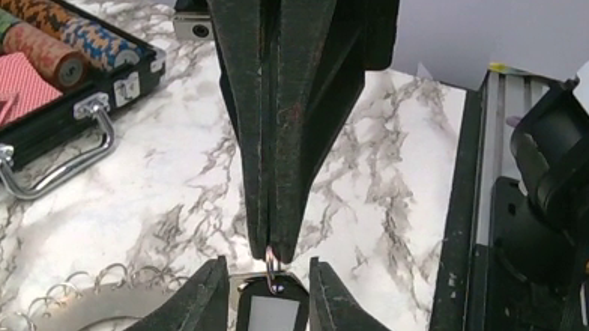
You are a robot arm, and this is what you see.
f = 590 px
Ignoring sideways offset, the black-tagged key at (x=274, y=301) is ahead of the fingertips along the gripper's axis by 5 mm.
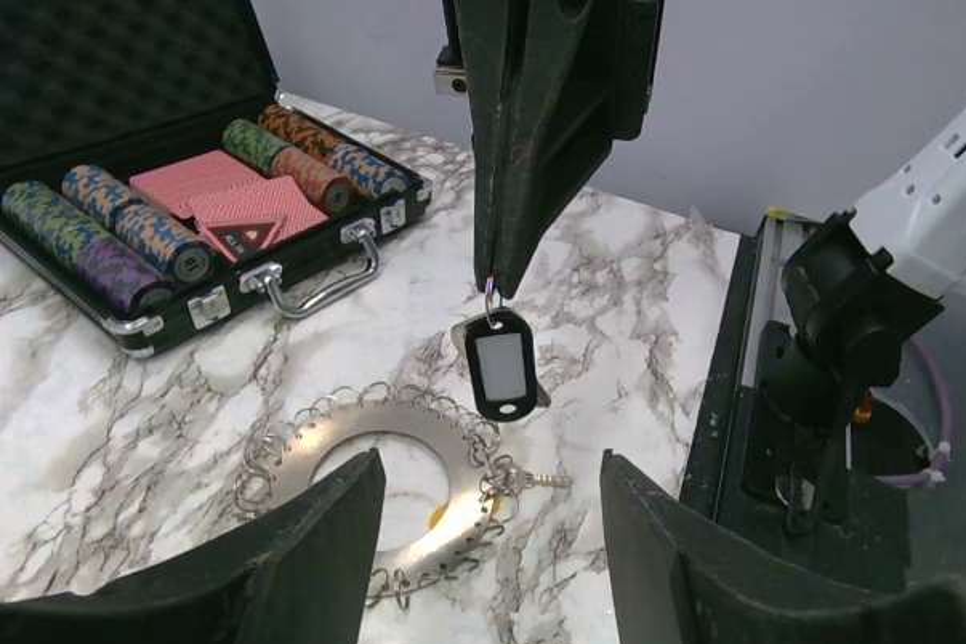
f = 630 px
Ignoring sideways offset, the black-tagged key at (x=500, y=345) is ahead of the fingertips along the gripper's axis by 49 mm.
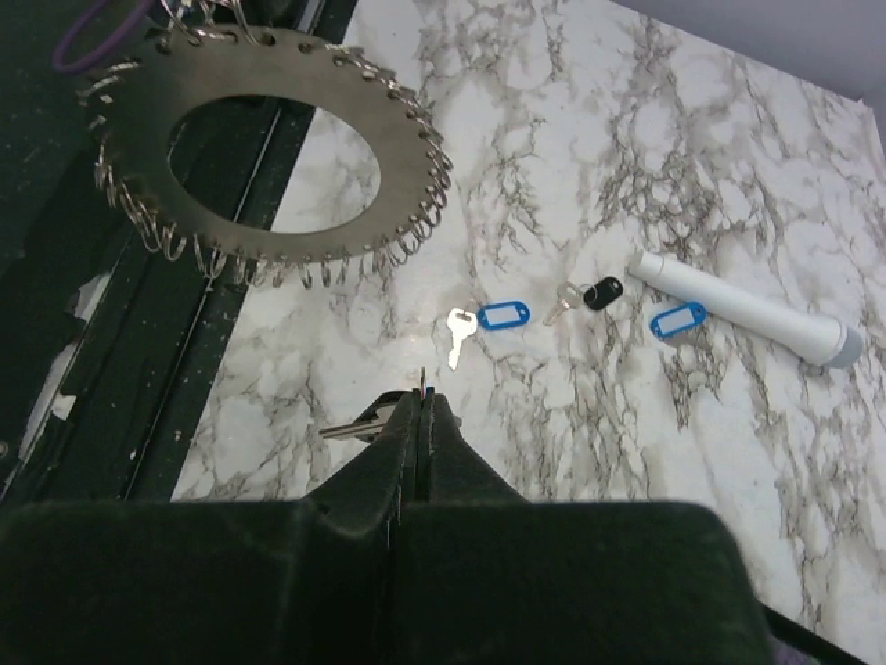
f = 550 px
Ignoring sideways offset, the blue-tagged key at (x=503, y=315) is ahead of the fingertips along the gripper's axis by 229 mm.
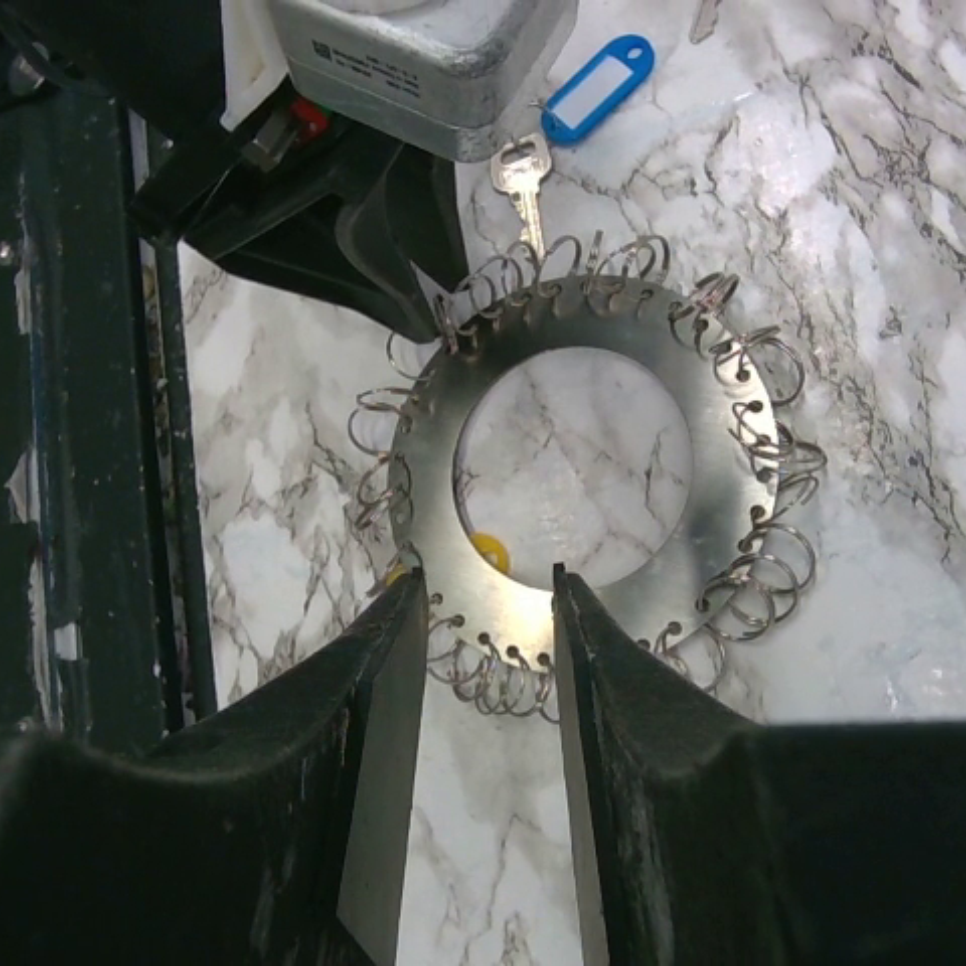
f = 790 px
Ignoring sideways offset, the blue tag at (x=616, y=71) is ahead of the fingertips along the gripper's axis by 223 mm.
